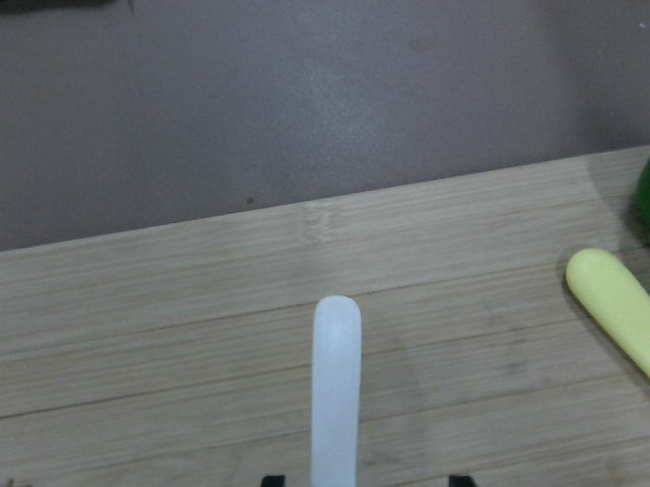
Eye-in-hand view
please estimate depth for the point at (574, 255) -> 18.0 centimeters
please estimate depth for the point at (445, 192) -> 19.3 centimeters
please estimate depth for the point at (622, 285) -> 17.3 centimeters
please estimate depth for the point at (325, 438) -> 15.5 centimeters
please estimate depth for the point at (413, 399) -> 17.2 centimeters
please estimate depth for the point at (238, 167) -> 21.3 centimeters
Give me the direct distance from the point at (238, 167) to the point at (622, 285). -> 16.2 centimeters
